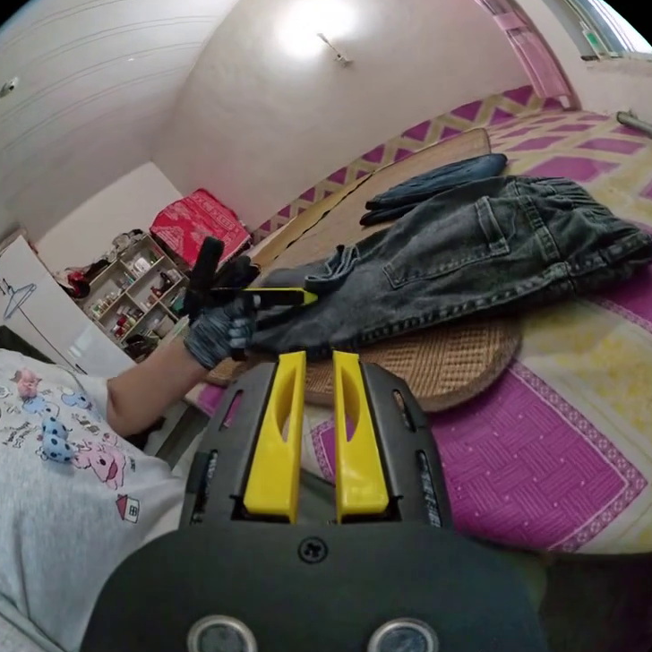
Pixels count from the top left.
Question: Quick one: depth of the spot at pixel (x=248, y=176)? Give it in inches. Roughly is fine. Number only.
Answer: 107

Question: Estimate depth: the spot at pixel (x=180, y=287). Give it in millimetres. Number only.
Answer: 3048

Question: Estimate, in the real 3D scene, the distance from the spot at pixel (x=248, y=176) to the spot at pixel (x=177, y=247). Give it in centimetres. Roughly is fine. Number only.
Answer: 122

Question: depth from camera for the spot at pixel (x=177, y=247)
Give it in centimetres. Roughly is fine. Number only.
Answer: 281

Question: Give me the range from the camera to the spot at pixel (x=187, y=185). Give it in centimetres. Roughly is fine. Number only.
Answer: 323

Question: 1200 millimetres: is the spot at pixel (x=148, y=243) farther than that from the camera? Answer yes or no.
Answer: yes

